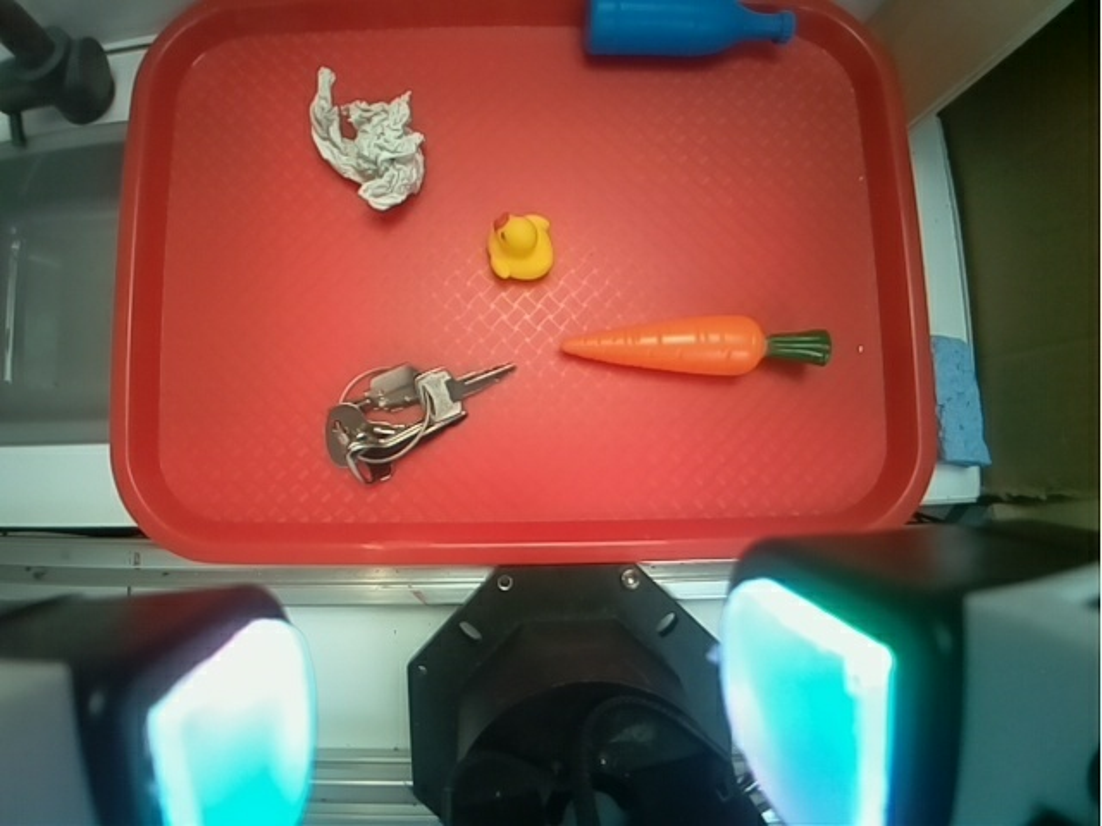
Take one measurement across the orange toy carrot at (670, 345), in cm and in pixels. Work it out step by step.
Real size ~ 12.8 cm
Opposite edges: (562, 345), (832, 345)
Size in the image = 832 - 562 = 270 px
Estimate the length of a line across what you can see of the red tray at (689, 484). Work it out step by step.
Real size ~ 40.4 cm
Opposite edges: (117, 282), (922, 282)
Size in the image = 922 - 117 = 805 px
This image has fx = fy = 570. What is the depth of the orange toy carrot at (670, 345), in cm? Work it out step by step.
Distance from the camera = focal length * real size / size in the image = 570 * 12.8 / 270 = 27.0 cm
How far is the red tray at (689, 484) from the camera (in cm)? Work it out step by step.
Distance from the camera = focal length * real size / size in the image = 570 * 40.4 / 805 = 28.6 cm
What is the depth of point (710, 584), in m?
0.283
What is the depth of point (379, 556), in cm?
26.9
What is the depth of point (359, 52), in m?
0.291
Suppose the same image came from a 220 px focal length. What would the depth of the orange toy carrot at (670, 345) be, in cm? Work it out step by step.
Distance from the camera = focal length * real size / size in the image = 220 * 12.8 / 270 = 10.4 cm
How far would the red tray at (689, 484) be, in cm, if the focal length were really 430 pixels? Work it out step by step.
Distance from the camera = focal length * real size / size in the image = 430 * 40.4 / 805 = 21.6 cm
